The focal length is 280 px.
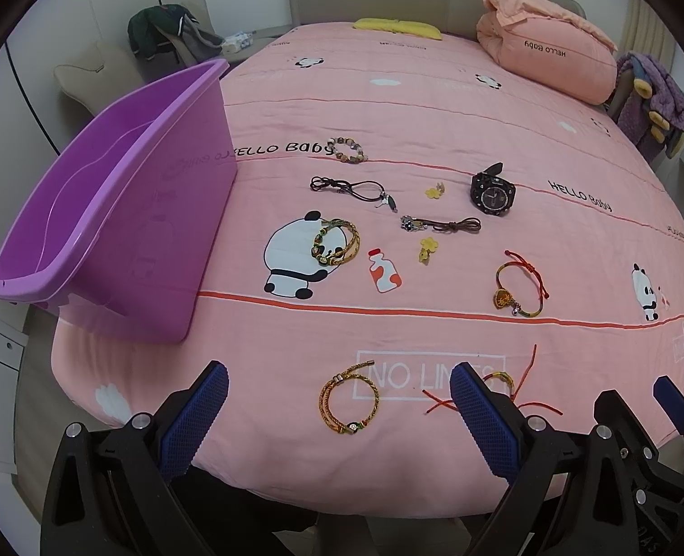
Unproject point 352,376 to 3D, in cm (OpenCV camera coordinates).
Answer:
(1.0, 8.8, 23.8)

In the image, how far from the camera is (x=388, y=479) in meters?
0.19

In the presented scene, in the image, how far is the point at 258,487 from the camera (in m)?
0.19

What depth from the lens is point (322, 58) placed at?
0.70 metres

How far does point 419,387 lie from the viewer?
0.23 m

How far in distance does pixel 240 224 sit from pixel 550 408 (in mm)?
426

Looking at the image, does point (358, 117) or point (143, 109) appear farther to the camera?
point (358, 117)

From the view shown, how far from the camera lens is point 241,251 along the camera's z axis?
0.31 meters

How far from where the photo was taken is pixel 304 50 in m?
0.78

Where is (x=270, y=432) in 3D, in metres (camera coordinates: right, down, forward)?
(-0.064, 0.138, 0.216)

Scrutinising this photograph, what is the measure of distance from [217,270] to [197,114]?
181 mm

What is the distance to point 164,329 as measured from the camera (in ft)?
0.74

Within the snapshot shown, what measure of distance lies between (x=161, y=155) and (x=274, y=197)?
0.19 meters

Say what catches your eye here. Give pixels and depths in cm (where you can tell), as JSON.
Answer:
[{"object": "yellow pillow", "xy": [398, 27]}, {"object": "purple tub", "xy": [113, 219], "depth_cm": 13.7}, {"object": "gold-green bracelet", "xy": [335, 248]}, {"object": "black cord necklace", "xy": [353, 191]}, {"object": "pink bedspread", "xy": [429, 119], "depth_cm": 46.9}, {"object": "gold braided bracelet", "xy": [346, 404]}]

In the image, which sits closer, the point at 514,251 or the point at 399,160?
the point at 514,251

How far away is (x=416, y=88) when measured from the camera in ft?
1.83

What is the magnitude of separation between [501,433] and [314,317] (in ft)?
0.72

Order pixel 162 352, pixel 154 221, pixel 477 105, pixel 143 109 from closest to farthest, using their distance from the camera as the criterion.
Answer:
pixel 154 221 < pixel 162 352 < pixel 143 109 < pixel 477 105
